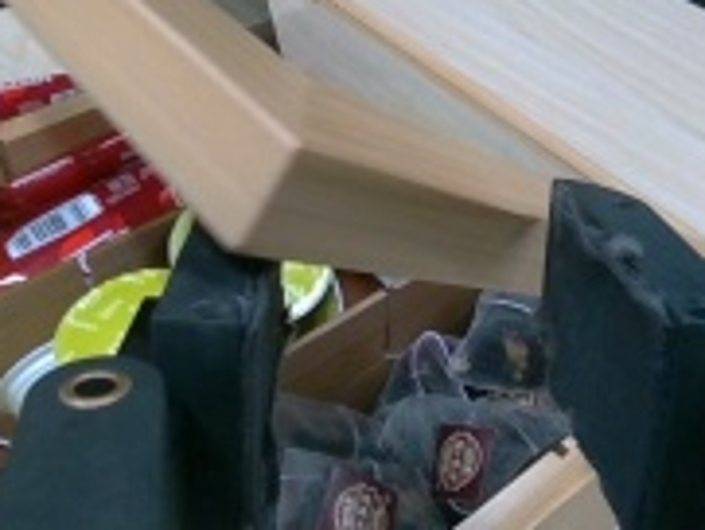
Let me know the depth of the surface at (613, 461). The camera sees the surface at (613, 461) at a depth of 0.084 m.
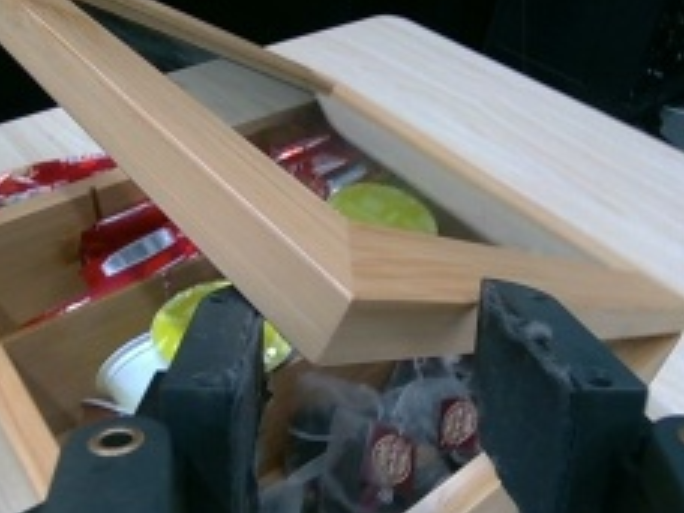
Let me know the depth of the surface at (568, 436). The camera sees the surface at (568, 436) at a depth of 0.071 m.
